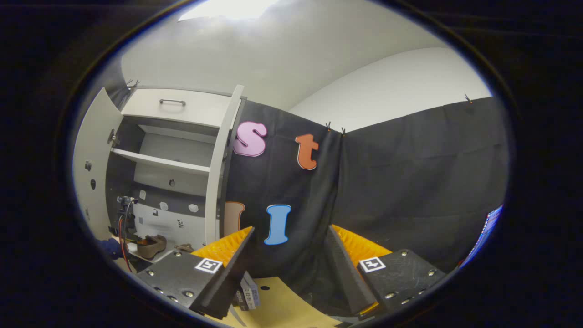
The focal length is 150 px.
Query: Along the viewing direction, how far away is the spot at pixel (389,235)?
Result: 22.1 inches
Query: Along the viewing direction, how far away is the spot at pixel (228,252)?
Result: 3.4 inches
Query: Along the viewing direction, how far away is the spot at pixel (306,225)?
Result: 32.1 inches
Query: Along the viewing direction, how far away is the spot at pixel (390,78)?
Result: 41.3 inches
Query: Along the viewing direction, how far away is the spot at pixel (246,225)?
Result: 26.8 inches
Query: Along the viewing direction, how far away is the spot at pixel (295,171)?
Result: 34.3 inches
